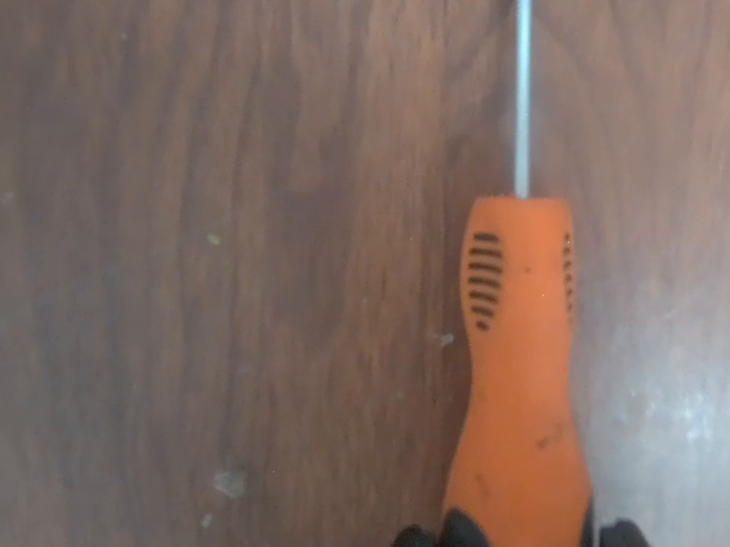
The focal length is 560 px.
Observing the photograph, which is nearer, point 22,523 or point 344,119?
point 344,119

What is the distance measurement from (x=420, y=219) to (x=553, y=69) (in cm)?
3.3

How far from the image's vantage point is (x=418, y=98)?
0.093m

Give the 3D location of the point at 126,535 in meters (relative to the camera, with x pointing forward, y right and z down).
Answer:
(0.120, -0.040, 0.043)

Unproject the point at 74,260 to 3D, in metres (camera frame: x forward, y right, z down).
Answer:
(0.109, -0.045, -0.003)

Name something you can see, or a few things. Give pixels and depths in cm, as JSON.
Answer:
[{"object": "orange screwdriver", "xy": [518, 402], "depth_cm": 8.0}]

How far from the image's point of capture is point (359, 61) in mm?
93

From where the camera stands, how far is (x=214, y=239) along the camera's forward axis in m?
0.104

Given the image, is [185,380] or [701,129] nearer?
[701,129]

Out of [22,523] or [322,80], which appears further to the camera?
[22,523]

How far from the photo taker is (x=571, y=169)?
3.60 inches

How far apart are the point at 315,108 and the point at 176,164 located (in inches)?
0.94

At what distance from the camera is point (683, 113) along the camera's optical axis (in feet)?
0.281

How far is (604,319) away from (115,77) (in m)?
0.089

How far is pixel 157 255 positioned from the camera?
107mm

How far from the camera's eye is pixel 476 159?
0.094 m

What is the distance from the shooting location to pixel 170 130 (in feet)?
0.332

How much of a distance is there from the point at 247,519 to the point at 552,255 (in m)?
0.074
